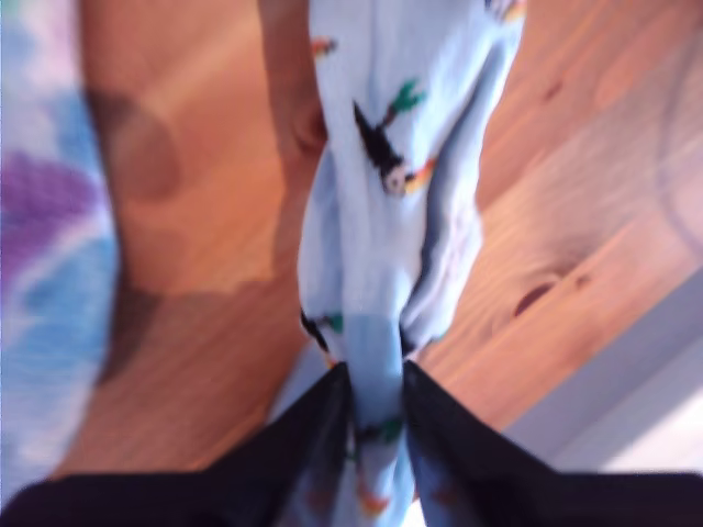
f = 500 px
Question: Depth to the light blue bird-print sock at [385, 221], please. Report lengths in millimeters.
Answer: 111 mm

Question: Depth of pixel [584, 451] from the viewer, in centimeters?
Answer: 22.0 cm

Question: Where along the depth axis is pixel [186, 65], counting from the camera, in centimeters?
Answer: 12.8 cm

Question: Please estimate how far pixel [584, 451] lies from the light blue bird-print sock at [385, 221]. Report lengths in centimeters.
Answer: 17.0 cm

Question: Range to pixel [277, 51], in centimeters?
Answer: 13.2 cm

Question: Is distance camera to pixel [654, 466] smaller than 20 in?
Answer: yes

